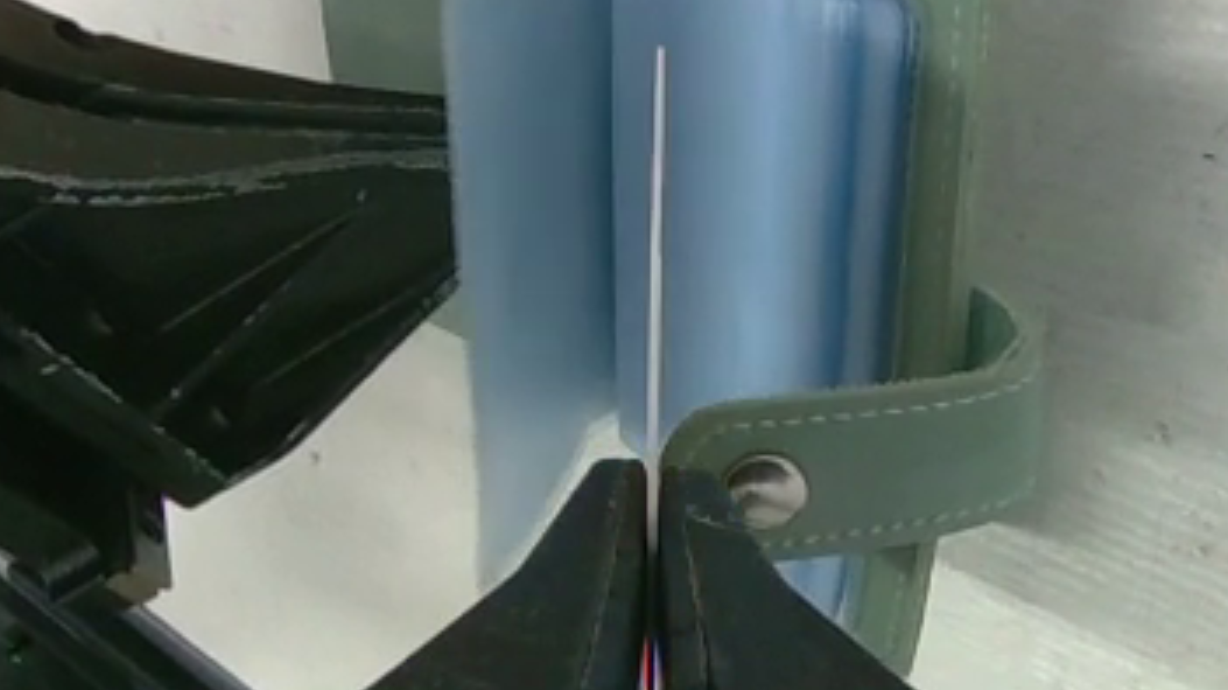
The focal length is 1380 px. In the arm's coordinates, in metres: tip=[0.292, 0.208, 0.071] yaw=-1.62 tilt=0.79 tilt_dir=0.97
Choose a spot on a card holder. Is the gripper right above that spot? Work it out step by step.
Card holder: pixel (844, 471)
Spot straight below the gripper: (845, 363)
Offset right in the image ≈ 0.014 m
Offset up in the image ≈ 0.002 m
Image right, in the arm's axes = (cos(yaw), sin(yaw)) = (cos(-1.62), sin(-1.62)) = (-0.049, -0.999)
Image up, in the arm's axes = (-sin(yaw), cos(yaw)) = (0.999, -0.049)
Move = offset right × image right + offset up × image up = 0.014 × (-0.049, -0.999) + 0.002 × (0.999, -0.049) = (0.001, -0.014) m
Goal = tip + move = (0.292, 0.208) + (0.001, -0.014) = (0.293, 0.194) m
Distance to move = √(0.001² + (-0.014)²) = 0.014 m
Lined up (within 0.02 m)? 0.014 < 0.02, so yes
